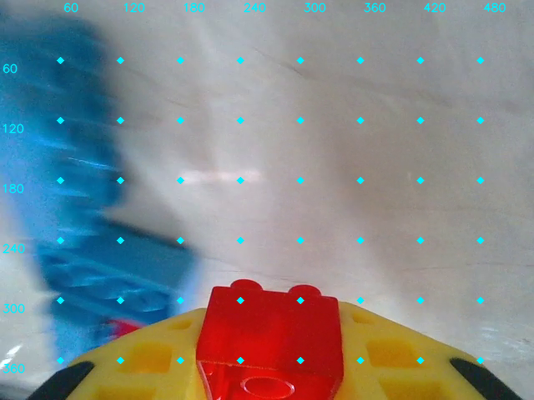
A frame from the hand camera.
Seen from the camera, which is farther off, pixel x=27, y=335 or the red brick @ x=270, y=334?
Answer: pixel x=27, y=335
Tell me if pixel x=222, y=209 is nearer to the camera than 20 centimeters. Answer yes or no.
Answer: yes
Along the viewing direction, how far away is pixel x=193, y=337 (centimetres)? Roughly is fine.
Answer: 7
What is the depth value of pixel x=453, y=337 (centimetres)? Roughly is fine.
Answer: 13
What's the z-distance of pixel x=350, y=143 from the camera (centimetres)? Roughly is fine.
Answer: 10
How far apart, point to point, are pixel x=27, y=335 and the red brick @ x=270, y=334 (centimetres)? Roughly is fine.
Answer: 25
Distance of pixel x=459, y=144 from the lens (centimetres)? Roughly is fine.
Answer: 9
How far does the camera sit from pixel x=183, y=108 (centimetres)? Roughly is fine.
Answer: 10
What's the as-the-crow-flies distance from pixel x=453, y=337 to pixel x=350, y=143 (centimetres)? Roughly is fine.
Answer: 10
